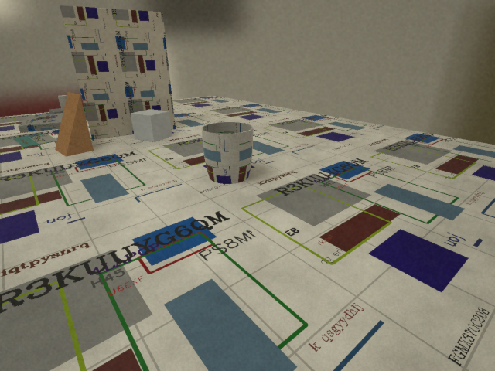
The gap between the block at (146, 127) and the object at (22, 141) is 13.9 centimetres.
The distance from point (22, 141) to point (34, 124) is 8.5 centimetres.
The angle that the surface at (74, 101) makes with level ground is 66°.
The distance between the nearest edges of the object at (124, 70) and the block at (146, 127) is 1.2 centimetres.
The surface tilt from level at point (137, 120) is 90°.
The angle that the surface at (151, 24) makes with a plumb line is 0°.
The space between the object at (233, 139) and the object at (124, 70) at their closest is 25.7 centimetres.
